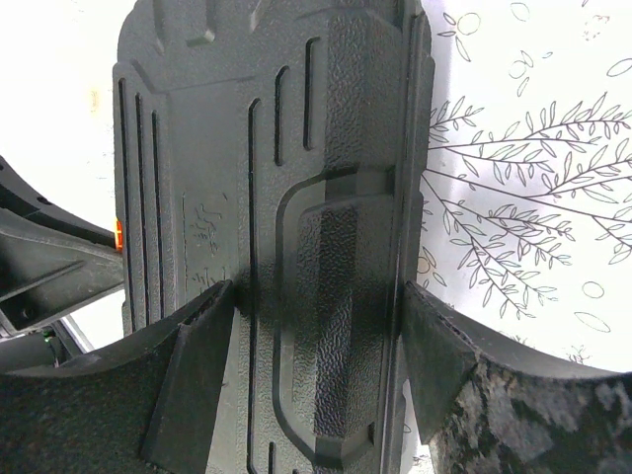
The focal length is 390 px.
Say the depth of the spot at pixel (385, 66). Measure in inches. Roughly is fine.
It's about 4 in away.

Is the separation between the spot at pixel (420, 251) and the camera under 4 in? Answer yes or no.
No.

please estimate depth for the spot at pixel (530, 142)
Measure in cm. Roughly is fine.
I'd say 14 cm.

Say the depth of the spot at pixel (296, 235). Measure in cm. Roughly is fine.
12 cm from the camera.

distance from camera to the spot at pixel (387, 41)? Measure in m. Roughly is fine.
Its depth is about 0.11 m.

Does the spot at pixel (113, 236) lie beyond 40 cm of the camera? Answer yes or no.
No.

